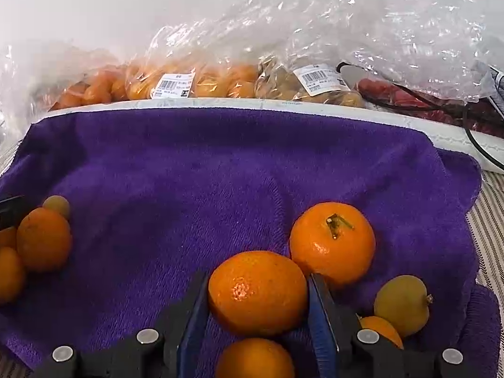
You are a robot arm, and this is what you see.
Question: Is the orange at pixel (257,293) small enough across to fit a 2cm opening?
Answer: No.

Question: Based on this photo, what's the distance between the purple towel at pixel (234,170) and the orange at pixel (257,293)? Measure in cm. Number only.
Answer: 12.7

